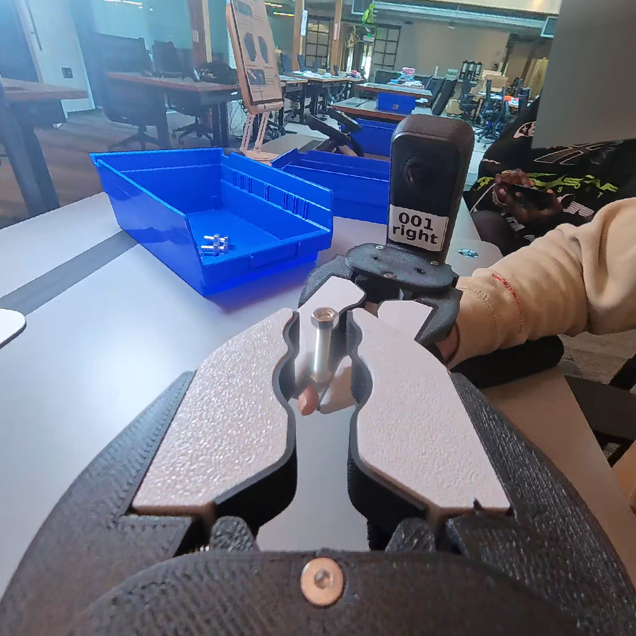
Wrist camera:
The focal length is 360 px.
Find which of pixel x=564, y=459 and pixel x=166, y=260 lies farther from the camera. The more distant is pixel x=166, y=260.
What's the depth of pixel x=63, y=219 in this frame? 58.5 cm from the camera.
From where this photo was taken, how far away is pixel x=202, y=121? It's roughly 452.7 cm from the lens.
